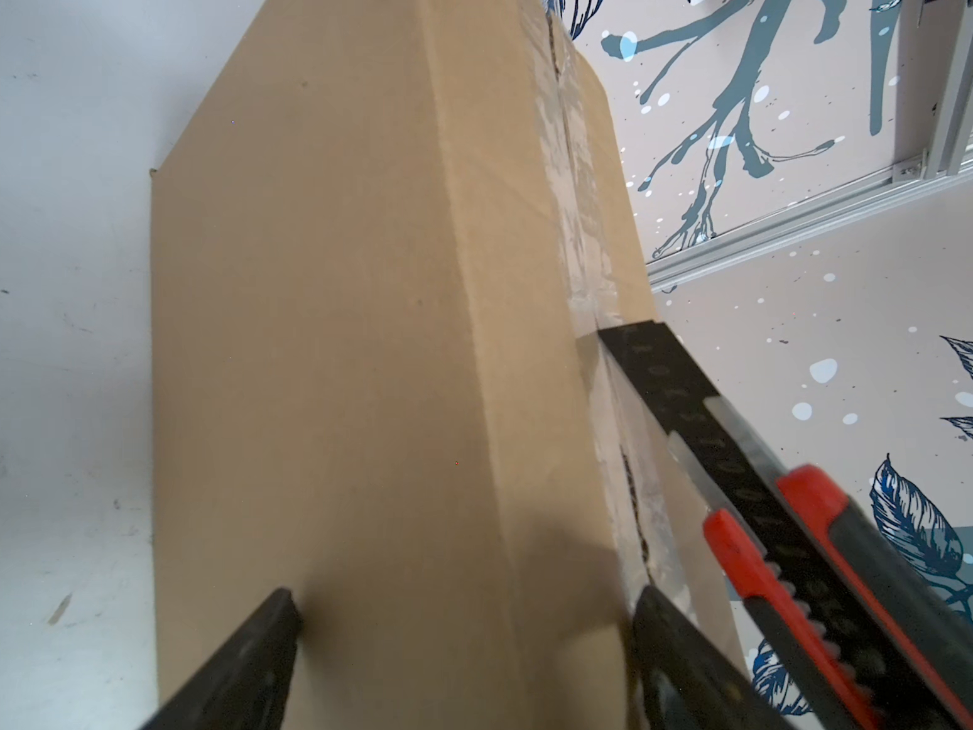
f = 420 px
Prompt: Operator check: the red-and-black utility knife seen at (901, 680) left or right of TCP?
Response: Right, that's it.

